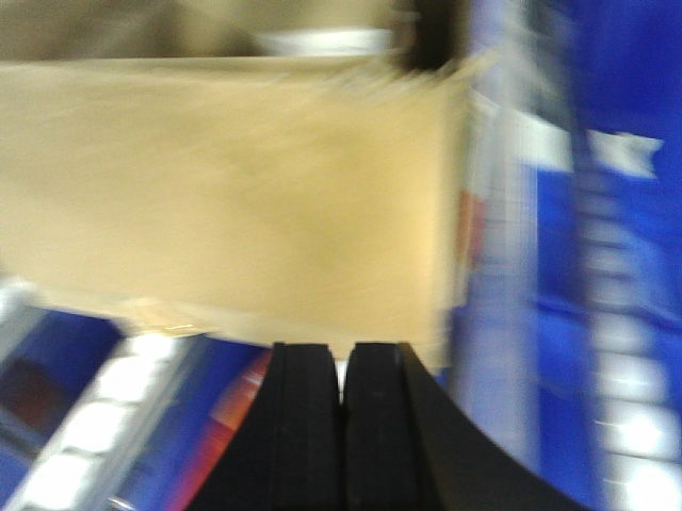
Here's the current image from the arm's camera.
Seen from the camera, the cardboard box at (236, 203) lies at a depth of 25.7 cm.
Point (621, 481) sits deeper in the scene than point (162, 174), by 4.0 cm.
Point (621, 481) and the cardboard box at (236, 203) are 26.2 cm apart.
